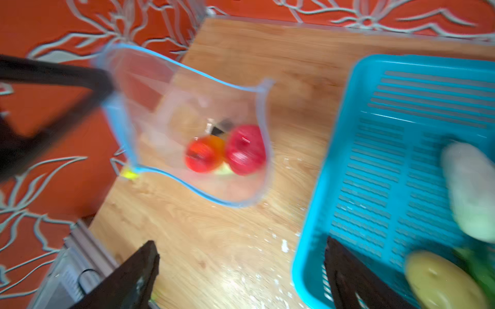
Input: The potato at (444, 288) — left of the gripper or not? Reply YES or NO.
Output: NO
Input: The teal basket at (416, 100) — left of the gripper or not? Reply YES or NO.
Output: NO
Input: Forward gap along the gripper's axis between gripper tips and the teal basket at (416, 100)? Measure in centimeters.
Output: Looks like 23.1 cm.
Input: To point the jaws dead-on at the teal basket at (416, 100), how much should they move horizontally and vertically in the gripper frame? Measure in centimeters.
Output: Move the gripper 29.9 cm right and 2.5 cm up.
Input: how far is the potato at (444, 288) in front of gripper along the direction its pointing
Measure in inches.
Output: 2.2 in ahead.
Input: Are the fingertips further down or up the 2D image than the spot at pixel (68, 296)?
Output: The fingertips are further up in the 2D image.
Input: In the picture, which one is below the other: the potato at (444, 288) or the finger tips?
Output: In the picture, the potato at (444, 288) is below the finger tips.
